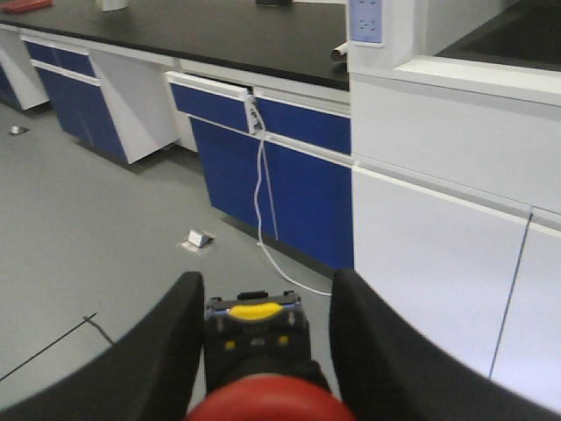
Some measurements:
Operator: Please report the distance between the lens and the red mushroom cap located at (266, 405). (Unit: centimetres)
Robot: 7.9cm
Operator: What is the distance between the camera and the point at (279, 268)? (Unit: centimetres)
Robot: 160.2cm
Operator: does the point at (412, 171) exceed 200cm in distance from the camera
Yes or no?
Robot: no
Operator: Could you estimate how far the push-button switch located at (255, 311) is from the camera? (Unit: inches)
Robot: 4.2in
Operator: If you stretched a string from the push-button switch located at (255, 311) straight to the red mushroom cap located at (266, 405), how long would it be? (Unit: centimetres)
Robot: 3.0cm
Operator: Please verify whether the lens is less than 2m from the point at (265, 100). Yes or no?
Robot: yes
